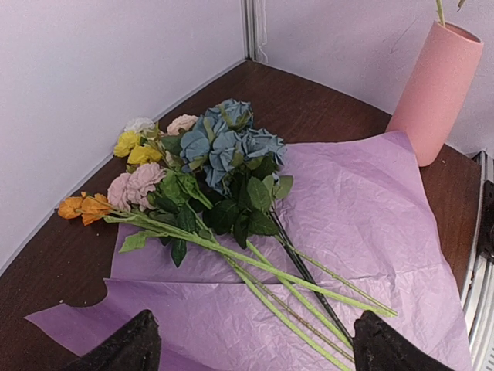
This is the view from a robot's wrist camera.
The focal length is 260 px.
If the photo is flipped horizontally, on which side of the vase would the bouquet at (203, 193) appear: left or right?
Right

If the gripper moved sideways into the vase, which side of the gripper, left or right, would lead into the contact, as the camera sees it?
Right

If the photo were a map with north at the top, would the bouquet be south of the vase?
Yes

